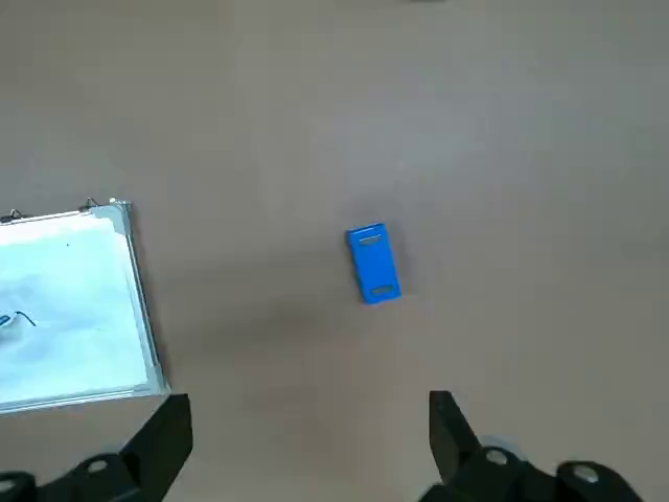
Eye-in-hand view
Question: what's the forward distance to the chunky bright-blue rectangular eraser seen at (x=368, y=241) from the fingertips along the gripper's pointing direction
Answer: Estimated 0.414 metres.

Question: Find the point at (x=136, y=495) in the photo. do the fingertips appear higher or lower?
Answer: In the photo, the fingertips appear higher than the point at (x=136, y=495).

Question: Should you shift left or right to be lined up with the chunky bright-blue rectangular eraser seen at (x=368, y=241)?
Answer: right

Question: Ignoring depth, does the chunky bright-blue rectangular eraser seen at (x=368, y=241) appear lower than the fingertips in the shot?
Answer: No.

